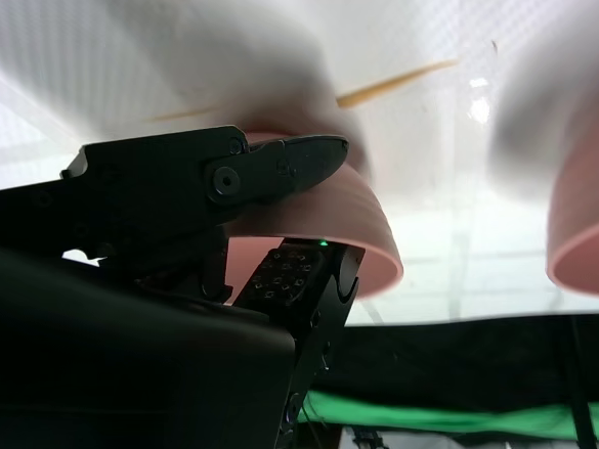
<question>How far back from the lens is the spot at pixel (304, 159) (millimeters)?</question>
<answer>About 119 millimeters</answer>
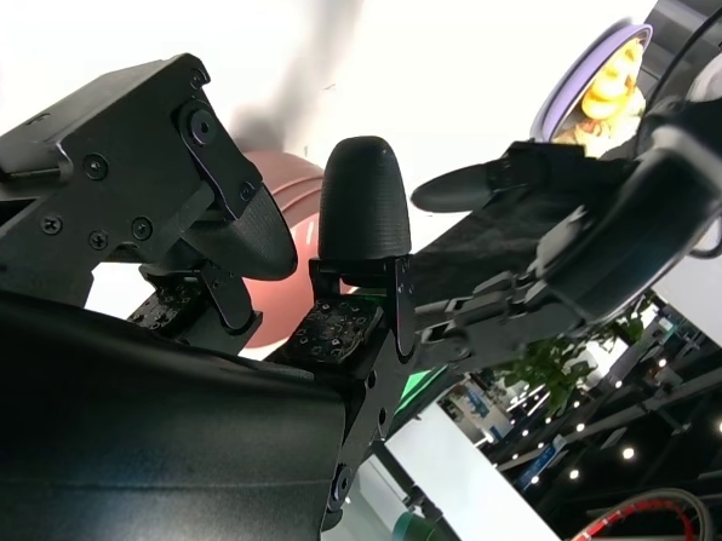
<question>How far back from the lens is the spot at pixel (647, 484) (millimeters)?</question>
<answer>About 5120 millimeters</answer>
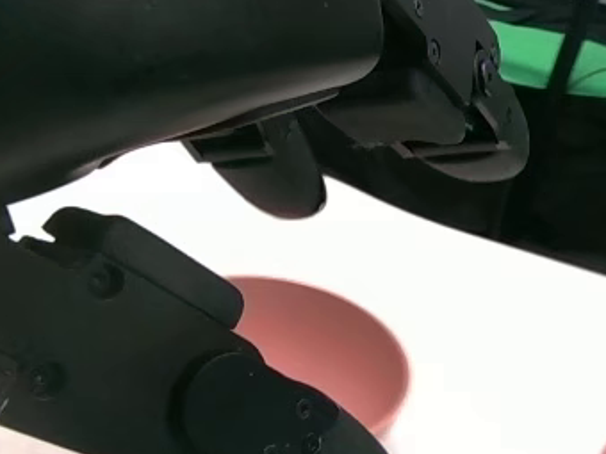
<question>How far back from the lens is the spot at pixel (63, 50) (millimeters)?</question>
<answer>About 65 millimeters</answer>
